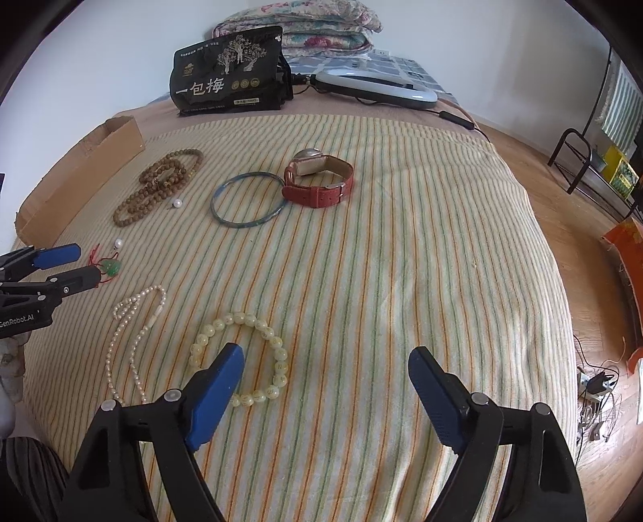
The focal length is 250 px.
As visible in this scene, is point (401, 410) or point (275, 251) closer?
point (401, 410)

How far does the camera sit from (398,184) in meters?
0.215

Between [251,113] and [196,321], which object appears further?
[251,113]

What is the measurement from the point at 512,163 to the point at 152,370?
5.149 ft

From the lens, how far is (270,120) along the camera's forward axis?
0.294 meters

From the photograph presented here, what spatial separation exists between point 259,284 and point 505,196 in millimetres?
281

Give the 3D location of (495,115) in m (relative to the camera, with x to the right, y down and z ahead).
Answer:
(1.186, -1.130, 1.102)

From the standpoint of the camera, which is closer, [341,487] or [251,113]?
[341,487]

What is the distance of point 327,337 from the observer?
0.474ft

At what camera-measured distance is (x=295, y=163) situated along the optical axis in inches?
8.00

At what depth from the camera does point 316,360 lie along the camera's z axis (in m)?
0.137

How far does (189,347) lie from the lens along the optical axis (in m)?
0.139

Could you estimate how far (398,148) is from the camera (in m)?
0.251

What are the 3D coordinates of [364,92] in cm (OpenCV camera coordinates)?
(6.9, -31.2, 32.3)

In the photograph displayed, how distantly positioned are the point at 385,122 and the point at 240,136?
0.200m

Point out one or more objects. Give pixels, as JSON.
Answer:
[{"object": "pale bead bracelet", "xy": [277, 361]}, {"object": "pearl necklace", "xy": [133, 345]}]

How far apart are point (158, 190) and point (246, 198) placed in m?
0.119

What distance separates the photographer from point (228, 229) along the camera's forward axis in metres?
0.188
